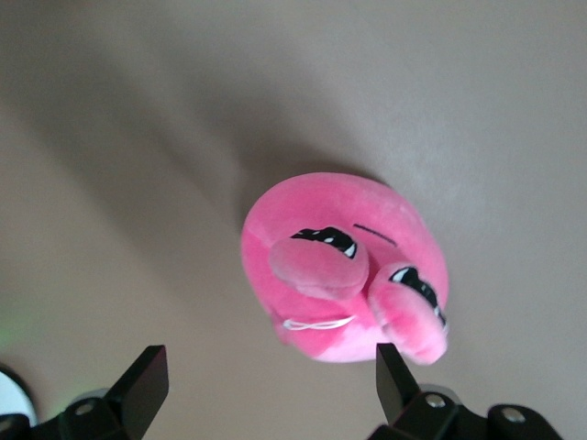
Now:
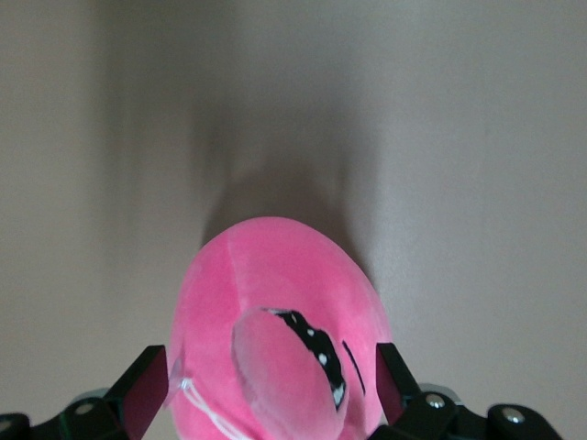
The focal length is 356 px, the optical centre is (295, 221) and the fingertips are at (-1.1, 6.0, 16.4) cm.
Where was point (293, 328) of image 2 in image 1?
[299, 237]
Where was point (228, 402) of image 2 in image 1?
[314, 311]
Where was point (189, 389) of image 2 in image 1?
[291, 324]
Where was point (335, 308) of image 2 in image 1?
[333, 209]
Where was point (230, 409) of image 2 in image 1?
[319, 314]
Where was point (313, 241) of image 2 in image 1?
[296, 184]
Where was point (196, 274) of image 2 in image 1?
[246, 259]
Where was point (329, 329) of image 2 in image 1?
[336, 223]
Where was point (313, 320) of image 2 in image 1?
[320, 227]
